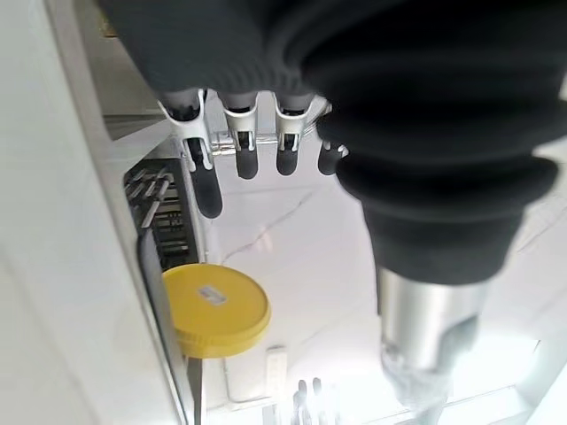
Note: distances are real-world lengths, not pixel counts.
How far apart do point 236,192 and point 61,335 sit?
0.610 metres

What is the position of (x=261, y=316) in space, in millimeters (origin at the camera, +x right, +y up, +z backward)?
(-39, -132, -409)

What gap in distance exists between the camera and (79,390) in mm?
117

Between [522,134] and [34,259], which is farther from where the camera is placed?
[34,259]

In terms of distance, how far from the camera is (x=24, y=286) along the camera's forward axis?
0.090 meters

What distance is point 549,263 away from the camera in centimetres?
98.8

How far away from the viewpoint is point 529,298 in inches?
41.57

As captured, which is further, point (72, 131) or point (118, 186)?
point (118, 186)

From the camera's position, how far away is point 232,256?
2.517 ft

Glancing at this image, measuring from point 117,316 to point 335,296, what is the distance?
0.829 meters

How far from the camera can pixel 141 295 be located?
0.176 meters

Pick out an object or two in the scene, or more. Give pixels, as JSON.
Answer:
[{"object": "yellow plate", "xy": [214, 308]}]

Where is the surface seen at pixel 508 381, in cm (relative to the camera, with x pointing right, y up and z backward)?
(104.5, -73.1, -130.3)

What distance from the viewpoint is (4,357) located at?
3.73 inches

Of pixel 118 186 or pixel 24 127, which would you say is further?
pixel 118 186

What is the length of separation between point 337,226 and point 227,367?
60.0cm

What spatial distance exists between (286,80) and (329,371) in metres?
1.171

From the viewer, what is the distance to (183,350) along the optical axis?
1.098 feet
